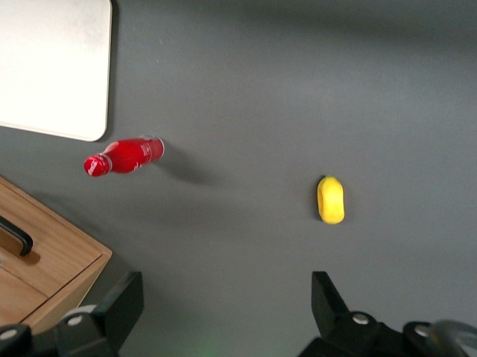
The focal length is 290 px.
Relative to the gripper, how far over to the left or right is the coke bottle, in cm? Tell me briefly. Approximately 16.2 cm to the left.
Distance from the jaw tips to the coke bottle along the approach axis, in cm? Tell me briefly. The coke bottle: 26.6 cm.
